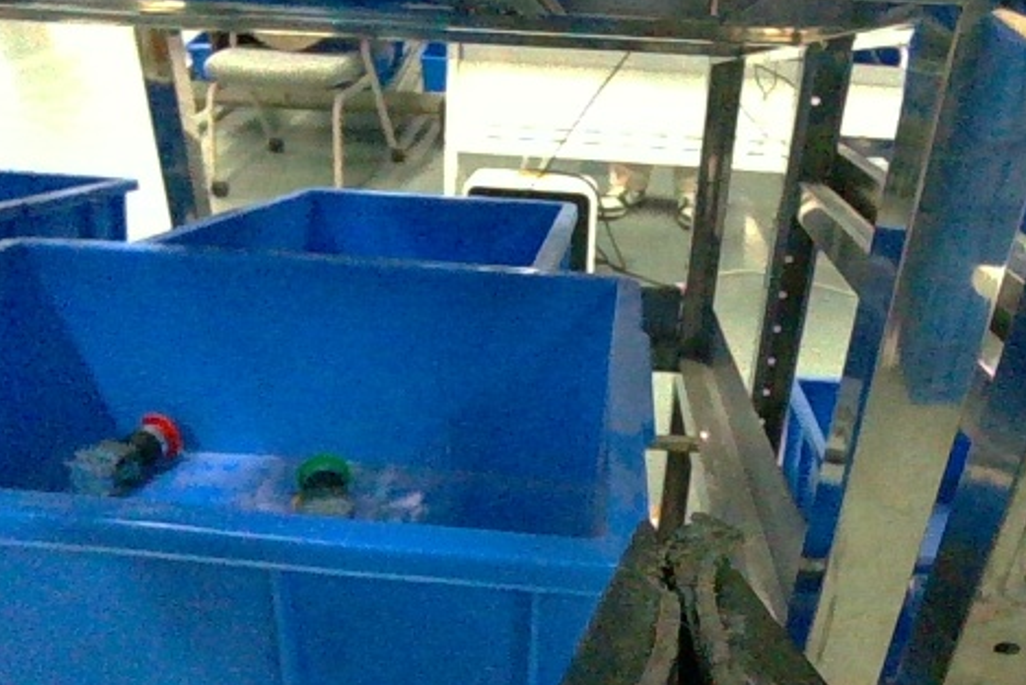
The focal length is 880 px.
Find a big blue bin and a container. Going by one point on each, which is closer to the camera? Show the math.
Big blue bin: at (184, 648), depth: about 35.2 cm
Container: at (331, 230), depth: about 108.9 cm
Depths: 35.2 < 108.9
Answer: big blue bin
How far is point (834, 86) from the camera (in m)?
0.93
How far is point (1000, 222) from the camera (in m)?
0.30
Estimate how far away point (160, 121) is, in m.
1.01
